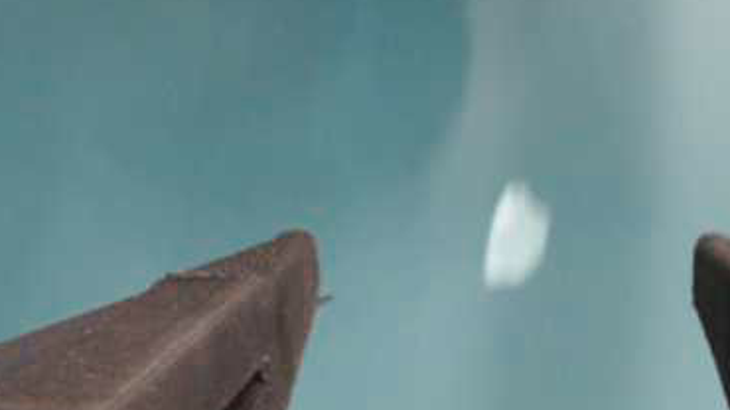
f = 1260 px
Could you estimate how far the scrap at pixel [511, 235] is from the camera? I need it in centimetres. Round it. 27 centimetres.
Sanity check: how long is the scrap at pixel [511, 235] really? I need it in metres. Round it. 0.02 metres.
